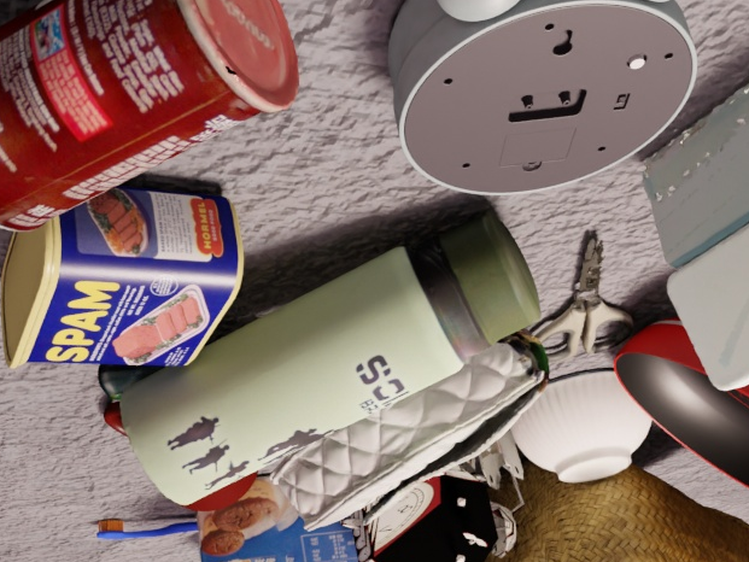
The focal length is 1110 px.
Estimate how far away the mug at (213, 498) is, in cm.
73.7
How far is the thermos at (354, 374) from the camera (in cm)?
61.3
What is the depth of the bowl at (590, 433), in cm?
88.4
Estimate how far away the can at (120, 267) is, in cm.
54.4
